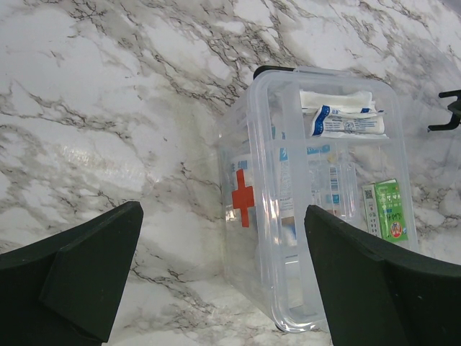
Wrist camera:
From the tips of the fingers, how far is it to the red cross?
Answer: 131 mm
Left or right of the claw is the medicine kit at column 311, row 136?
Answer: Right
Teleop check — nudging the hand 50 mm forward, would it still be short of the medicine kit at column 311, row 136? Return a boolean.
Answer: True
